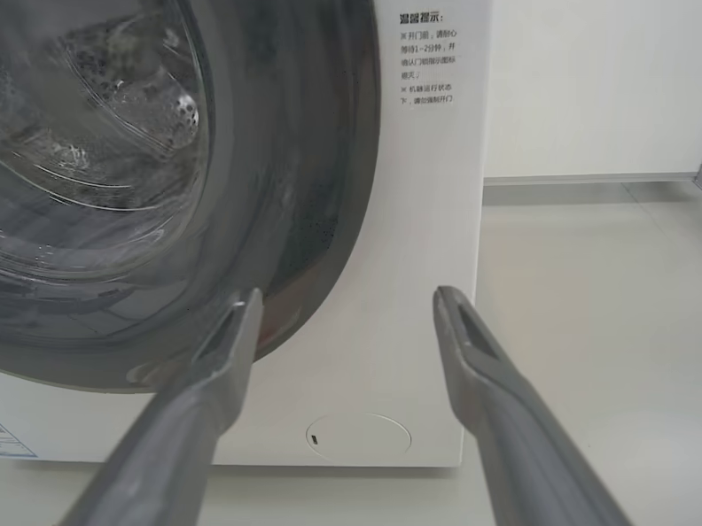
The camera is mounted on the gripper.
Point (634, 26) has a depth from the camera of 75.6 cm.
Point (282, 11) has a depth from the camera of 23.2 cm.
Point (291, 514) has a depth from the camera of 50.7 cm.
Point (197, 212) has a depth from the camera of 32.2 cm.
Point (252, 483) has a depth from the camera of 54.7 cm.
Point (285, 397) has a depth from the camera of 44.4 cm.
